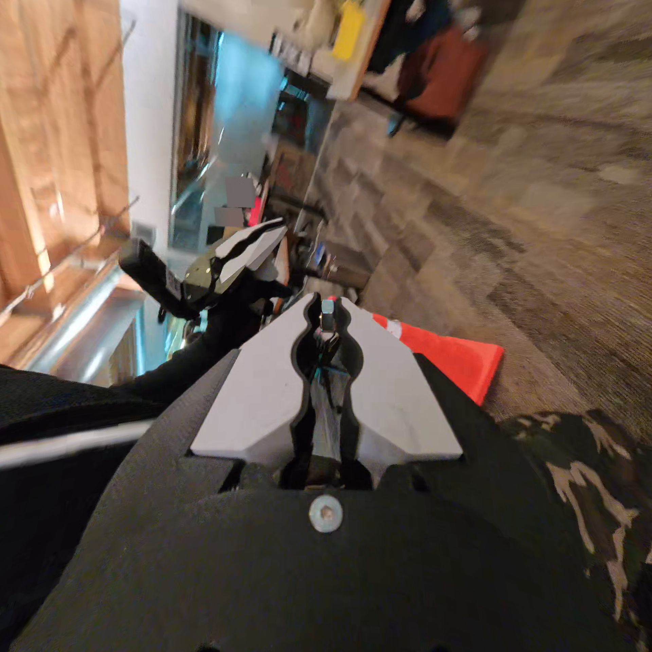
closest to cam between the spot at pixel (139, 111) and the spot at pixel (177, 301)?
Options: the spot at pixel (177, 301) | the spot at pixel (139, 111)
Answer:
the spot at pixel (177, 301)
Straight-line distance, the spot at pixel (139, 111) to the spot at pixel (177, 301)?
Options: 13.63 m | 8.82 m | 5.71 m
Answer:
5.71 m
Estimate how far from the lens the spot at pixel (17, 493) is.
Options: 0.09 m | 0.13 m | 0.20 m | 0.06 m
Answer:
0.20 m
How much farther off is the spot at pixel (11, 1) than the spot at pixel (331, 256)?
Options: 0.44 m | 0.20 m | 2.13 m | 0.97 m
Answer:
0.44 m
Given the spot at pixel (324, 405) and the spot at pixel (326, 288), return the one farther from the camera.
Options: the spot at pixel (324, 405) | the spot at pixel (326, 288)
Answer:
the spot at pixel (326, 288)
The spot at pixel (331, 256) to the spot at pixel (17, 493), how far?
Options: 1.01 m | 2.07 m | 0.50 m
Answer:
2.07 m
